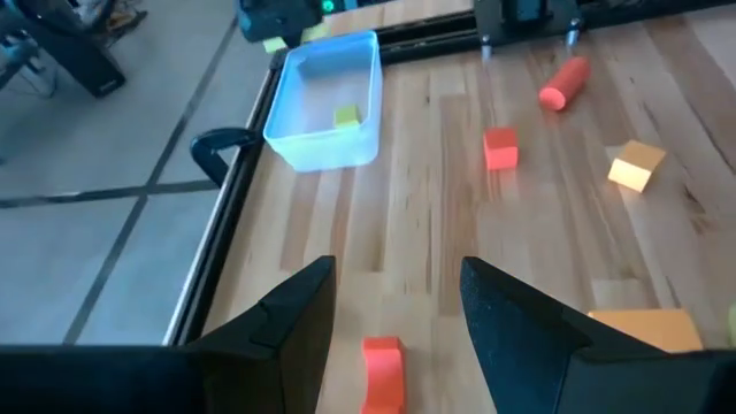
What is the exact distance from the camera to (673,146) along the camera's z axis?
1.164 feet

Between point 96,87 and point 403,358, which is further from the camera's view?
point 96,87

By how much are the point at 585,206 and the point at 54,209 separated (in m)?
2.65

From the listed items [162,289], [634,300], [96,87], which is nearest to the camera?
[634,300]

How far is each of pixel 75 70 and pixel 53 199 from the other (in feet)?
3.39

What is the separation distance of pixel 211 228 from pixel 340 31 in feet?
1.32

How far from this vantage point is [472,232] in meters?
0.36

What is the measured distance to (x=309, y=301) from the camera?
75 mm

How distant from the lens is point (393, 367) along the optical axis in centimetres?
29.0

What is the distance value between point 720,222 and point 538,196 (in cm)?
14.0

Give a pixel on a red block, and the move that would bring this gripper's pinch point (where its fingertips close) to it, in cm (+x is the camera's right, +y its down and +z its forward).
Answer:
(382,370), offset (-0.1, 10.7, 18.2)

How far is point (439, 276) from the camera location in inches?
13.51

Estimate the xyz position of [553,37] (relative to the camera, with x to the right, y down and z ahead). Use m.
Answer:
(0.242, -0.228, 0.487)

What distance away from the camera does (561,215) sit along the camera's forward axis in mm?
346

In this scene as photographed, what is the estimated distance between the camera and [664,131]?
0.37 meters

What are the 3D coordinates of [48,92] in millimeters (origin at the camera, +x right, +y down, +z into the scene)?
(-2628, -965, 3011)

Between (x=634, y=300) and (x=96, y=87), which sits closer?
(x=634, y=300)

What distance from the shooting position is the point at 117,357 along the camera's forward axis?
1.38 inches
